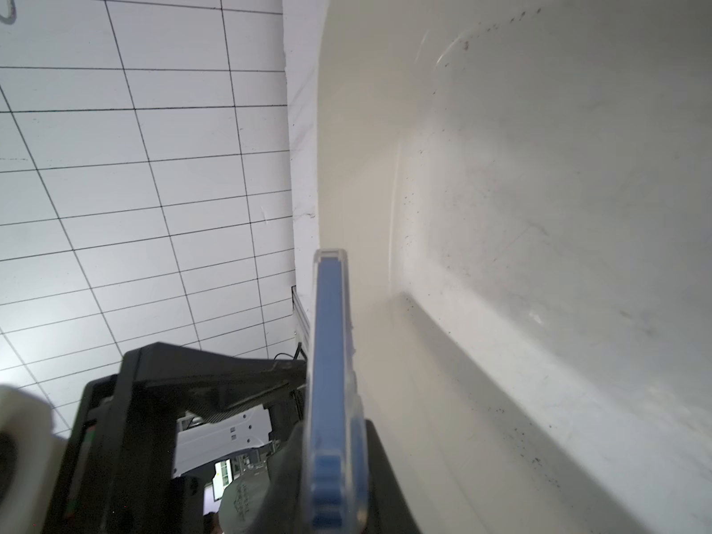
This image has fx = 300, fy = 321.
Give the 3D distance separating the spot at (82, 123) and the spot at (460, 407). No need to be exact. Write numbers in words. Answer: Twenty-seven inches.
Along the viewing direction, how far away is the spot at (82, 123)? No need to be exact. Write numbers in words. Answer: Nineteen inches.
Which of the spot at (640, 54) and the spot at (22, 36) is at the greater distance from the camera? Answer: The spot at (22, 36).
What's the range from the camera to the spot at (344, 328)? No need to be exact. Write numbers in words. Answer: Three inches.
